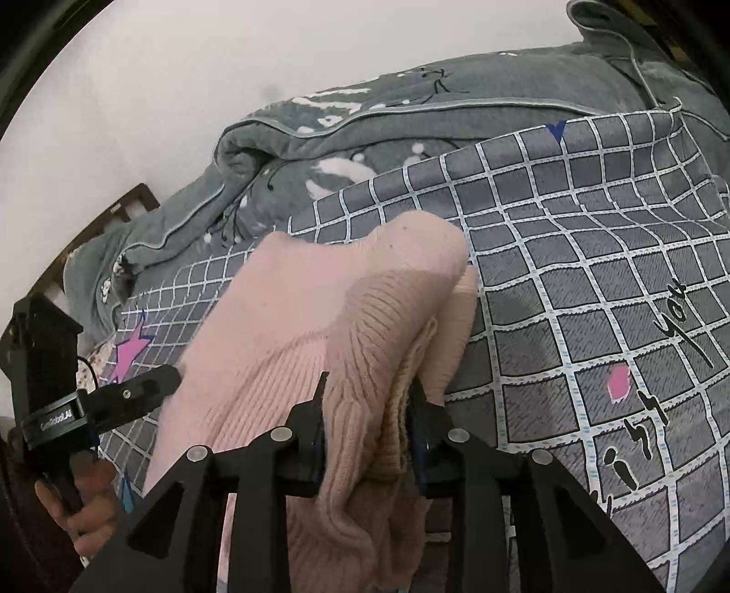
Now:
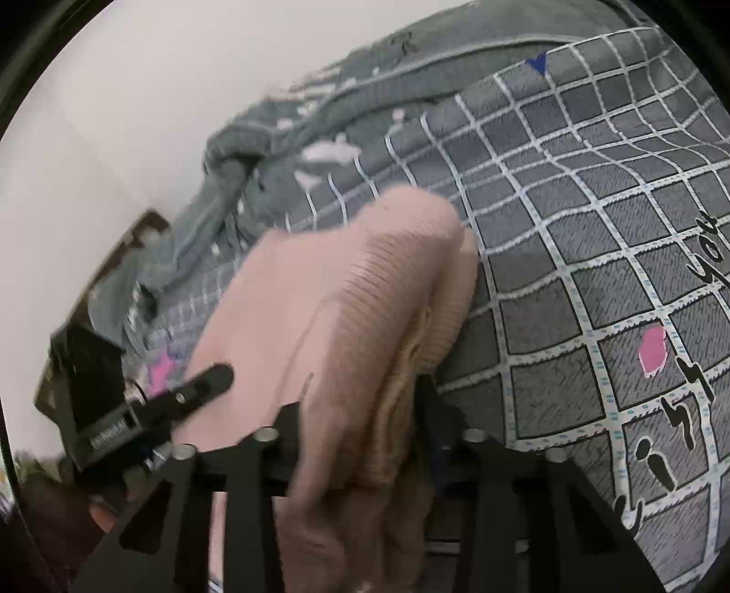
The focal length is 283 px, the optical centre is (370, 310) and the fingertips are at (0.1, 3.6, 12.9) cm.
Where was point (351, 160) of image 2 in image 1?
[365, 182]
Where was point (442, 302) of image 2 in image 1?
[447, 324]
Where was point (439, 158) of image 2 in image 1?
[449, 197]
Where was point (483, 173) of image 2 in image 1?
[487, 218]
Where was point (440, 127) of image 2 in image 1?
[456, 170]
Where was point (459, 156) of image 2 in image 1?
[467, 199]
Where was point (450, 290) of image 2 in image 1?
[457, 316]
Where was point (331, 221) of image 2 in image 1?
[333, 236]
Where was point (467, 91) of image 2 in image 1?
[488, 142]
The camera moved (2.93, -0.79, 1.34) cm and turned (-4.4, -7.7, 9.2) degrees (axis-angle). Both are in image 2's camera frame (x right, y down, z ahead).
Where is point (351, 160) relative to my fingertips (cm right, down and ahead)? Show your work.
Same point in image 1: (365, 182)
Lens distortion: noticeable, but triangulation still works here
Without the rotation = (365, 182) rotated by (4.4, 7.7, -9.2) degrees = (380, 154)
Disparity in x = 380 − 351 = 29 px
Pixels from centre = 380 − 370 = 10 px
Depth = (focal length × move right − pixels from centre × move ahead) / disparity = (283 × 2.93 − 10 × 1.34) / 29 = (829.19 − 13.4) / 29 = 815.79 / 29 = 28.1 cm
Right of the camera ≈ -2.1 cm
Down from the camera ≈ -16.6 cm
From the fingertips = (right, down, depth) − fingertips = (-2.1, -16.6, 28.1) − (0.1, 3.6, 12.9) = (-2.2, -20.2, 15.2) cm
Between the fingers? no
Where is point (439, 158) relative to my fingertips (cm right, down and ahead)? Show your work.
Same point in image 1: (449, 197)
Lens distortion: too large to triangulate
Depth ≈ 23.2 cm
Right of the camera ≈ 6.5 cm
Down from the camera ≈ -14.4 cm
From the fingertips = (right, down, depth) − fingertips = (6.5, -14.4, 23.2) − (0.1, 3.6, 12.9) = (6.4, -18.0, 10.3) cm
Between the fingers? no
